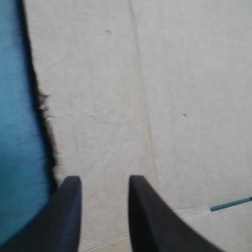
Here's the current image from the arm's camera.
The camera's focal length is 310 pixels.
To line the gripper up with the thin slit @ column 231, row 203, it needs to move 12 cm to the right.
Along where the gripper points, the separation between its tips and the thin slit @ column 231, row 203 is 15 cm.
